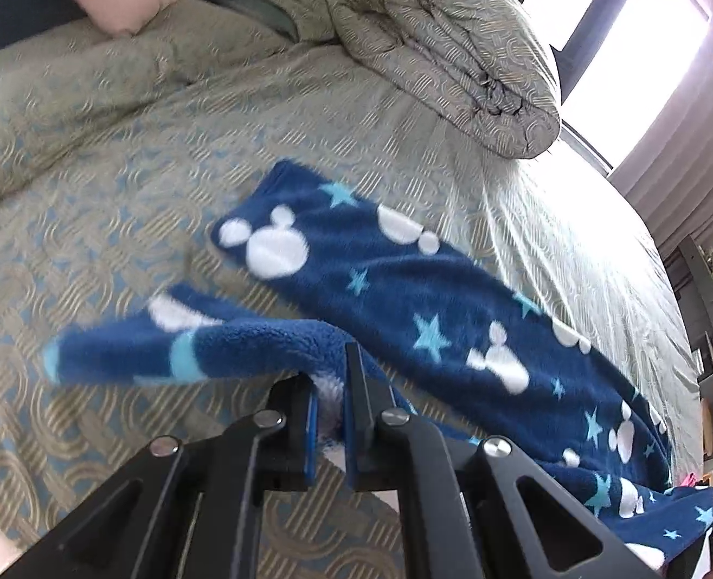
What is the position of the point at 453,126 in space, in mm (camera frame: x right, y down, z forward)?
(226, -366, 679)

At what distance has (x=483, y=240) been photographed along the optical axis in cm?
45.4

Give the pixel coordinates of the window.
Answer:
(615, 20)

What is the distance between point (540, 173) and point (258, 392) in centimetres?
85.6

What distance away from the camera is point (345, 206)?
0.366 m

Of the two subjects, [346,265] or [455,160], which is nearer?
[346,265]

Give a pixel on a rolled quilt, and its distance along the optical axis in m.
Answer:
(452, 47), 0.612 m

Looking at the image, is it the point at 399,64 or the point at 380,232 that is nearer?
the point at 380,232

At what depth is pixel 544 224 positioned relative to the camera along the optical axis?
584 millimetres

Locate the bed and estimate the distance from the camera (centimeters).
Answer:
(72,231), 22.9 centimeters

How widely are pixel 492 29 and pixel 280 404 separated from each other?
0.823 metres

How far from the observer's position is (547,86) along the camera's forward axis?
1.895ft

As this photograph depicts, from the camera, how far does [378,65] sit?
27.30 inches

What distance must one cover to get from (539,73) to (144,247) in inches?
32.53

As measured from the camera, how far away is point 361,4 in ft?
2.117

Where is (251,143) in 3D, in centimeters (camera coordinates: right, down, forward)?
(-13.4, -18.9, 39.1)

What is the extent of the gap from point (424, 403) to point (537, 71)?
2.449ft

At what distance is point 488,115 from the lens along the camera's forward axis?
2.180ft

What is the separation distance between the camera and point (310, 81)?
0.538 metres

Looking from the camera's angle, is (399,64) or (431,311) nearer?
(431,311)
